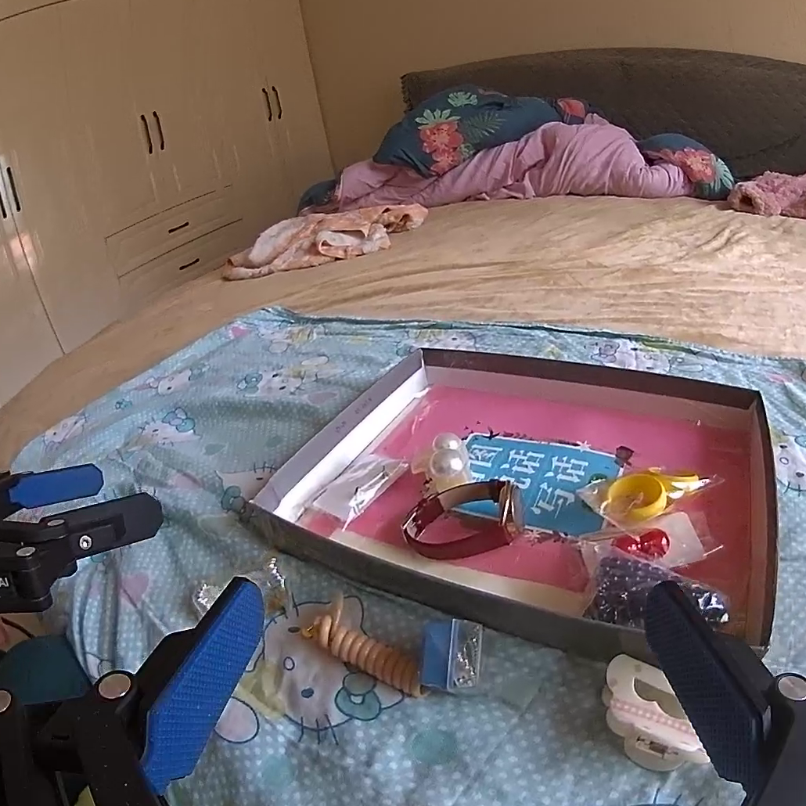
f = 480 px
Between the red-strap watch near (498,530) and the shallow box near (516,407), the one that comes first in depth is the red-strap watch.
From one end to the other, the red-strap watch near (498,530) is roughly 3.0 inches.
